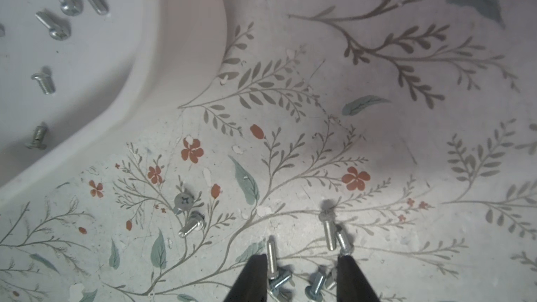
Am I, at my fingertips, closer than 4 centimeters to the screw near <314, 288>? no
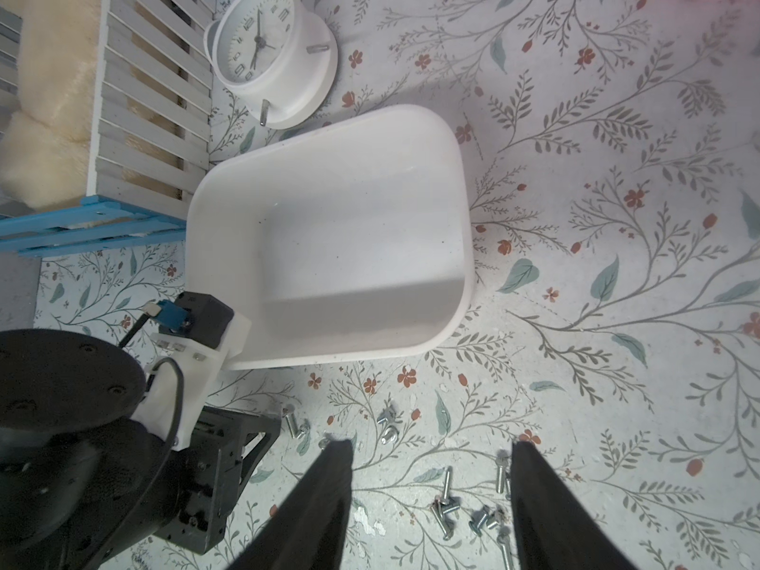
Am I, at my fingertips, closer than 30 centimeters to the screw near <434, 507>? yes
